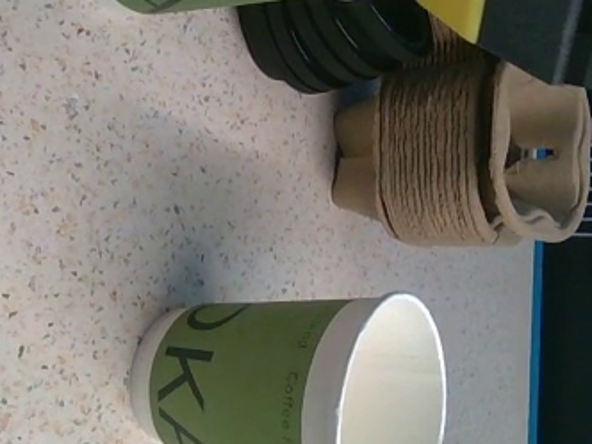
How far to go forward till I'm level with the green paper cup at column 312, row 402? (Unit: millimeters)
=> 101
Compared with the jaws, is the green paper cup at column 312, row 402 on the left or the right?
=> right
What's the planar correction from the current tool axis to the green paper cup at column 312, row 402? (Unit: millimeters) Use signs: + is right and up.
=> [15, -100]
